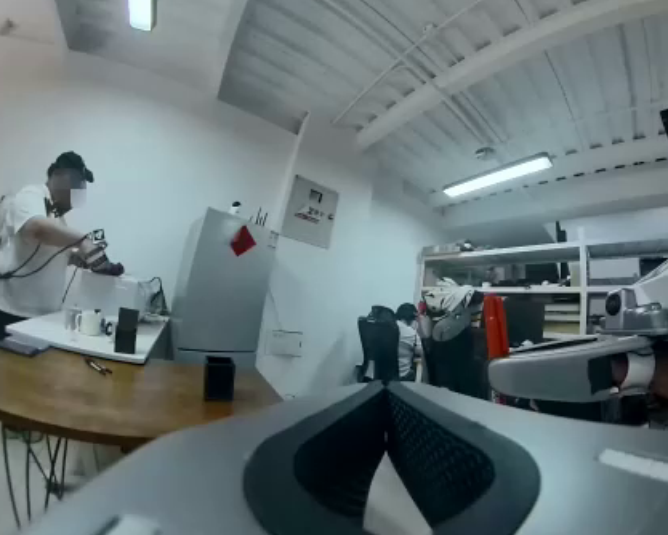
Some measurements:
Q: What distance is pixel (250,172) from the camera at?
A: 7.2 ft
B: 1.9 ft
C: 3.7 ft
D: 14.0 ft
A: A
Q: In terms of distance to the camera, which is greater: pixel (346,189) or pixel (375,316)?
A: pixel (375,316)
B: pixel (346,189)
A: B
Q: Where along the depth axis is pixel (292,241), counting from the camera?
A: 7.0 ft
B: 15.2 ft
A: A
